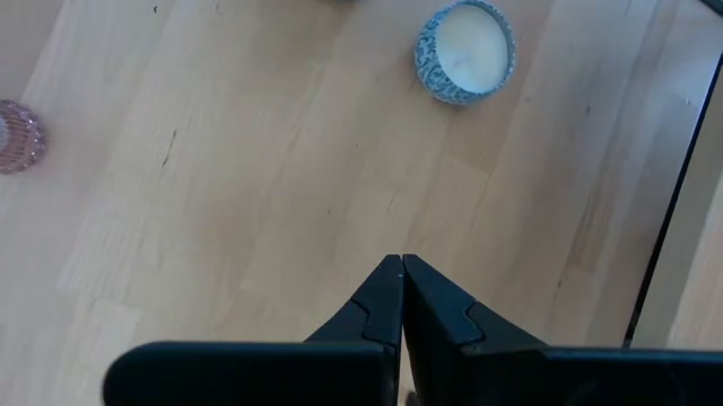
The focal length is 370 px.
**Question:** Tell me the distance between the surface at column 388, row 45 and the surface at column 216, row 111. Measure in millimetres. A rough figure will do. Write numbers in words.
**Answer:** One hundred twenty millimetres

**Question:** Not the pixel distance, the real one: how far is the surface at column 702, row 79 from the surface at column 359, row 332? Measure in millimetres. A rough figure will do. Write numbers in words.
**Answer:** Four hundred thirty-four millimetres

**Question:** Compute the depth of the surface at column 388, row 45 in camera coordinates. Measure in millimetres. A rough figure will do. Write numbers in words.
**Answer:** Two hundred forty-seven millimetres

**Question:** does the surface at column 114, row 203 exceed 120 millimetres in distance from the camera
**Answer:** Yes

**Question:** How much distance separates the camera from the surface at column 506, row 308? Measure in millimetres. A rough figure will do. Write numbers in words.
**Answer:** Two hundred eighty-five millimetres

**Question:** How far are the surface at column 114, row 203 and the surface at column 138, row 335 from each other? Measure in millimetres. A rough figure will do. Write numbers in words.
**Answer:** Seventy-nine millimetres

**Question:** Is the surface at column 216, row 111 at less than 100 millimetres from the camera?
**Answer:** No

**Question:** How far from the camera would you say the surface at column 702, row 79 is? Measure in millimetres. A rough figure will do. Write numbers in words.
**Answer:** Three hundred thirty-two millimetres

